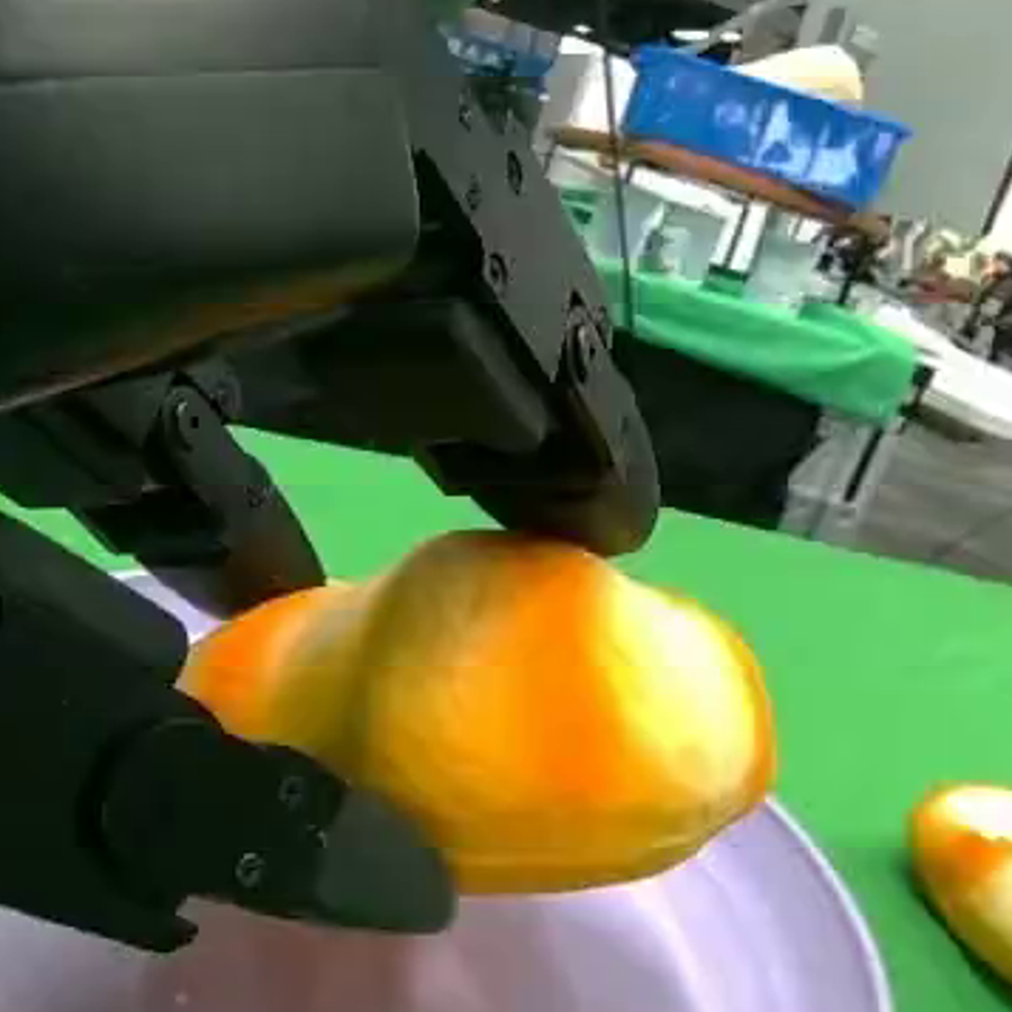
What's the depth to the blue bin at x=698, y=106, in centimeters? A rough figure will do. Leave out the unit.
94

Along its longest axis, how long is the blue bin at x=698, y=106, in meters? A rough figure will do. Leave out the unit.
0.22

